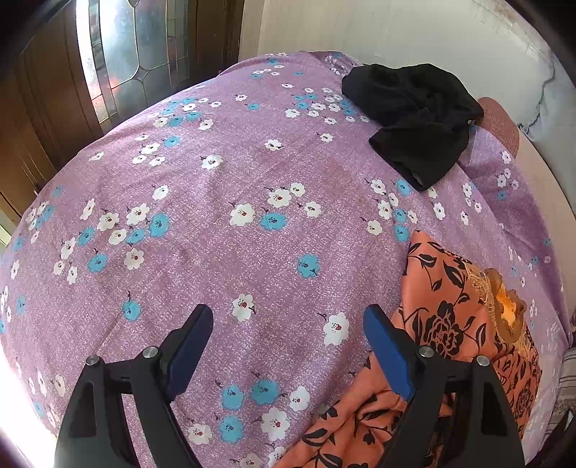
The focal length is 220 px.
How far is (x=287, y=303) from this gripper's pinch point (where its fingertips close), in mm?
43

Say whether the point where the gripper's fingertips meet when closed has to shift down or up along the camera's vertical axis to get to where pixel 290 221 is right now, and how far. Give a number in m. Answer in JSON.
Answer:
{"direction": "up", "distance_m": 0.059}

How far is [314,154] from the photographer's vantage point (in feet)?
0.86

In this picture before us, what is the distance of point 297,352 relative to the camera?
6.12 inches

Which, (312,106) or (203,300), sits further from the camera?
(312,106)

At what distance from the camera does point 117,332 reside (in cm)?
13.0

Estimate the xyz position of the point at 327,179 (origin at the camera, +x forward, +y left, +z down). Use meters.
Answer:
(0.245, -0.046, -0.080)

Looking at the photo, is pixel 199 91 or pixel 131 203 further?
pixel 199 91

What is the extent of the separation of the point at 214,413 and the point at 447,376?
0.487 ft

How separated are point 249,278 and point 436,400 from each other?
0.510 ft

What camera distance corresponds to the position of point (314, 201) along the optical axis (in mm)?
226

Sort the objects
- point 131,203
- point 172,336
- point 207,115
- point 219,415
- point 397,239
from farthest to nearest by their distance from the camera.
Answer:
1. point 207,115
2. point 397,239
3. point 131,203
4. point 219,415
5. point 172,336

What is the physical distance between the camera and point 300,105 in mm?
311

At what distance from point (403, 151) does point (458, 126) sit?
191 mm

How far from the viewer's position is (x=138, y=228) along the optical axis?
17.8 centimetres

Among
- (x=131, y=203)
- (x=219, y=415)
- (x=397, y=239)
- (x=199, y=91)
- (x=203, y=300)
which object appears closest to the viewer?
(x=219, y=415)

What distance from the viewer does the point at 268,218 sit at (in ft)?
0.68

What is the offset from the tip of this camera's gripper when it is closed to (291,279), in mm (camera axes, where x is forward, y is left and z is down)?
(52, -4, -8)

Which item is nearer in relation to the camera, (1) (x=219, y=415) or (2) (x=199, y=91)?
(1) (x=219, y=415)

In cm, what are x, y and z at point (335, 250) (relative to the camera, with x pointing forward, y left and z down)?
(20.4, -4.5, 0.2)

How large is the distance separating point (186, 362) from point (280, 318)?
0.337 feet

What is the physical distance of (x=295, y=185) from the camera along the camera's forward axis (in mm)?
233

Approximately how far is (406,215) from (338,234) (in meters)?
0.11

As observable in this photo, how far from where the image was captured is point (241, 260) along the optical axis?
18.3 cm

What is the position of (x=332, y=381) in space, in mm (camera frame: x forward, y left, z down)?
(143, -34, 101)

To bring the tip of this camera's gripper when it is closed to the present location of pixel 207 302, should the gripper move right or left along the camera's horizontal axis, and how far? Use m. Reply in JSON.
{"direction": "left", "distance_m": 0.062}

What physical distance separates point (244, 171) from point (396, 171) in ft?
0.69
